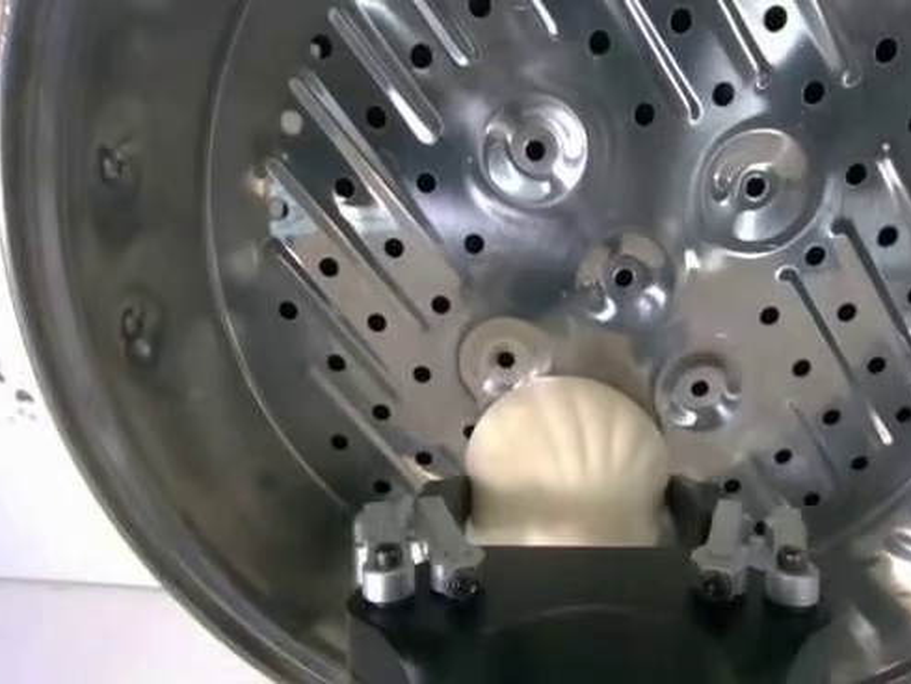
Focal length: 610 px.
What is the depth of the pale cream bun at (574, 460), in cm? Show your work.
Real size ≈ 7.6 cm
Opposite edges: (465, 460), (668, 460)
Size in the image = 668 - 465 = 203 px
Depth = focal length × real size / size in the image = 610 × 7.6 / 203 = 22.8 cm
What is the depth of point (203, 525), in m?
0.17
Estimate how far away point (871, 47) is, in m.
0.18
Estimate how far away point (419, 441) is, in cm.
23.3
